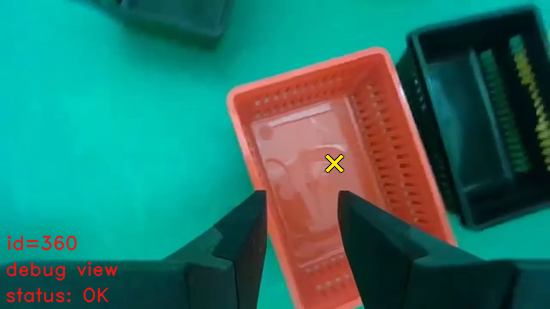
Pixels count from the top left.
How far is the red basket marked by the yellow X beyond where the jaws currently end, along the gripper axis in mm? The red basket marked by the yellow X: 122 mm.
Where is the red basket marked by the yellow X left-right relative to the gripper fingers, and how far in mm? About 38 mm to the right.
